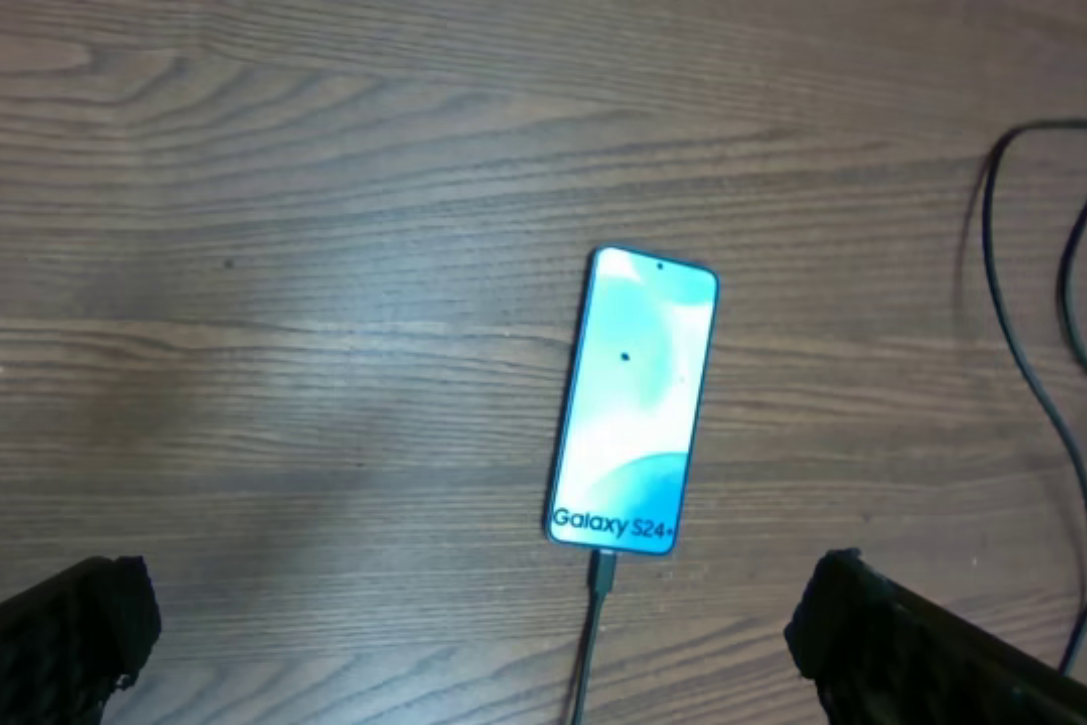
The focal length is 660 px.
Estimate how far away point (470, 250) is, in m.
0.332
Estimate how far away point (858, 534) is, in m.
0.392
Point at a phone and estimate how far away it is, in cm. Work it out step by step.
Pixel: (651, 293)
Edges: (608, 548), (657, 258)
Apparent size = sqrt((657 - 608)^2 + (548 - 258)^2) = 294 px
Physical size ≈ 15.5 cm
Distance = focal length * physical size / apparent size = 660 * 15.5 / 294 = 34.8 cm
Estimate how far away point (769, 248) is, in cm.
37.4
